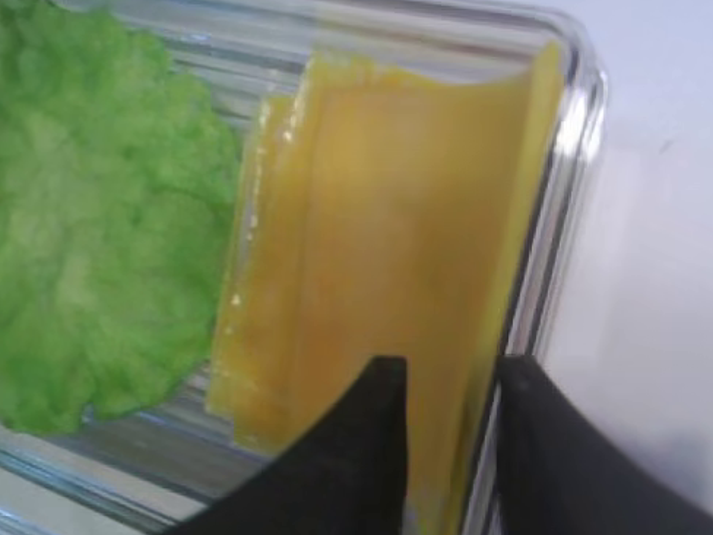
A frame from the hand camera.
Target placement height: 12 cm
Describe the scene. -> A clear container holds a ruffled green piece that looks like lettuce, next to a stack of thin yellow-orange slices that look like cheese. Two dark gripper fingers reach in from the bottom, around the edge of the slices. The container rests on a pale surface.
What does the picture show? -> A dark gripper is at the edge of yellow-orange cheese slices in a clear container, beside green lettuce.
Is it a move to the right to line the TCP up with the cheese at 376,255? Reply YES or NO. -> NO
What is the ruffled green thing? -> Lettuce
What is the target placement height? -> The target placement height is 12 cm.
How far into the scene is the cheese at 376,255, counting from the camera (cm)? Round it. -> 16
